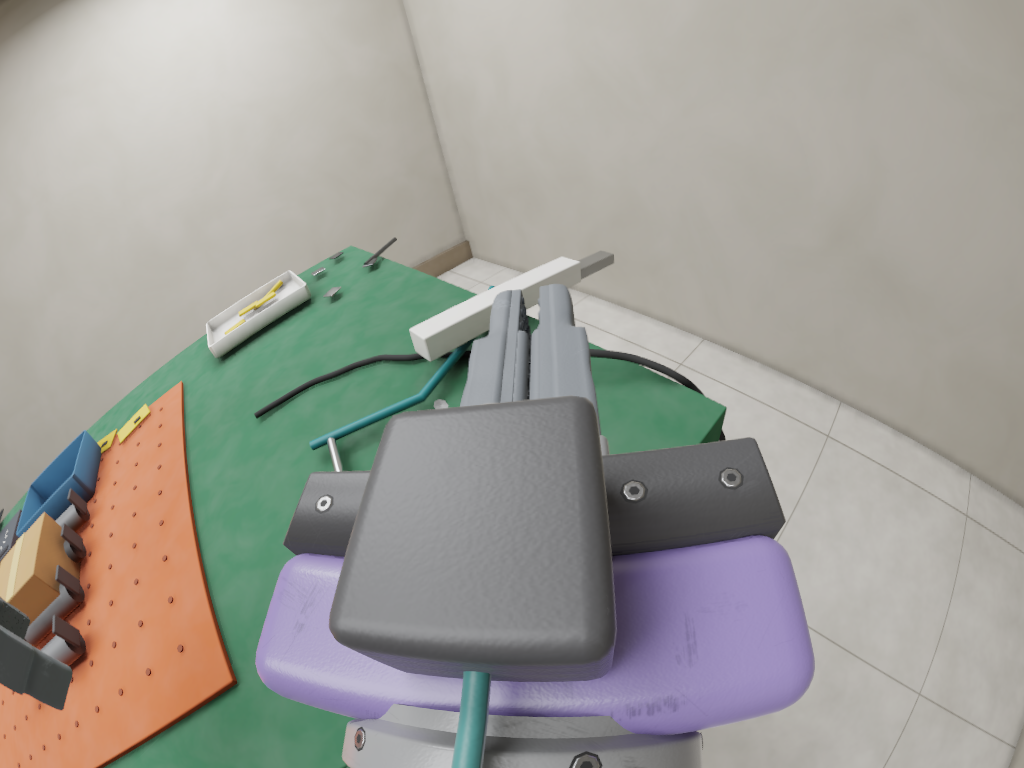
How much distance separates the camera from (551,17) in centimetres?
106.7

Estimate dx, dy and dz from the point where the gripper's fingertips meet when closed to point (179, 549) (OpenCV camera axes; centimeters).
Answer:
(-36.4, 20.2, 15.8)

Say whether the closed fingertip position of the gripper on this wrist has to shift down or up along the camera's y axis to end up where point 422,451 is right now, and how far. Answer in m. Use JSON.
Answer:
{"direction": "down", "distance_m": 0.034}

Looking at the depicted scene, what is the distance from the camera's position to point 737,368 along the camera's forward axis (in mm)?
1351

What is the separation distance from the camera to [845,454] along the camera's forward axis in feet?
3.21

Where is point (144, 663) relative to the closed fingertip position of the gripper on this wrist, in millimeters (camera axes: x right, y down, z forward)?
(-358, 290, 56)

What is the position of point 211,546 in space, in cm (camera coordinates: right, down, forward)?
(-31.0, 16.8, 32.3)

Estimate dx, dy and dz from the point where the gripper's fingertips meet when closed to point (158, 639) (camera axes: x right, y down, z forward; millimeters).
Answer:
(-346, 268, 78)

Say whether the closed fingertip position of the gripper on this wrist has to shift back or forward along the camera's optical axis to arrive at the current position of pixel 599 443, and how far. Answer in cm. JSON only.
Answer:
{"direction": "back", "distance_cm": 10.4}

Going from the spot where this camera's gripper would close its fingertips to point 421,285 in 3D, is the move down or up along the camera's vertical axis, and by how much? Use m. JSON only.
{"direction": "up", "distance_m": 0.134}

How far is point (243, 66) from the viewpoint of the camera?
1.16 m

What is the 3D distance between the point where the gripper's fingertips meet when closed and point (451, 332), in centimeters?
28.6

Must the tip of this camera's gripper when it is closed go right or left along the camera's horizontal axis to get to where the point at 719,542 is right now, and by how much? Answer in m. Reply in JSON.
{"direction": "right", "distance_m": 0.024}

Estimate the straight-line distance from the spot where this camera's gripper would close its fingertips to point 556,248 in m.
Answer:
1.83

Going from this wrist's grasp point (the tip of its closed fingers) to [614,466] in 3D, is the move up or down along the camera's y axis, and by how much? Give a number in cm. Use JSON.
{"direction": "down", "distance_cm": 4.0}

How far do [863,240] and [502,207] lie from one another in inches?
64.45

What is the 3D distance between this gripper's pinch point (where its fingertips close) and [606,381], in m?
0.26

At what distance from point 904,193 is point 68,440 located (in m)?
3.35

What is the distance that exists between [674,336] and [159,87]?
2.46 metres

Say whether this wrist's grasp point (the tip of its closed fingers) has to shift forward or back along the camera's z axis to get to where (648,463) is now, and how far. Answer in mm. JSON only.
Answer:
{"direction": "back", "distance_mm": 86}
